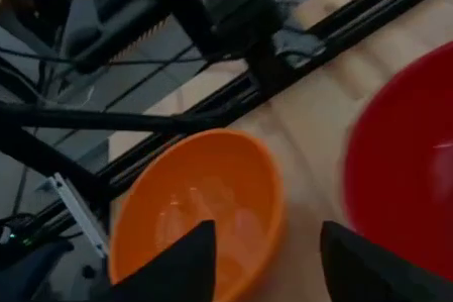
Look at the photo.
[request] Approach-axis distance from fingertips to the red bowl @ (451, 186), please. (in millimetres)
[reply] Approximately 191 mm.
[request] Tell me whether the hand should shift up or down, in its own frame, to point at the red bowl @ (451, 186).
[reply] You'd move down.
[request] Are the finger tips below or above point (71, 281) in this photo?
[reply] The finger tips appear above point (71, 281) in the photo.
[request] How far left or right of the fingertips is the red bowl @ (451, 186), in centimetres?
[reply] Best guess: 19.4 cm right.
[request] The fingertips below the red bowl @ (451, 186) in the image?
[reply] Yes.
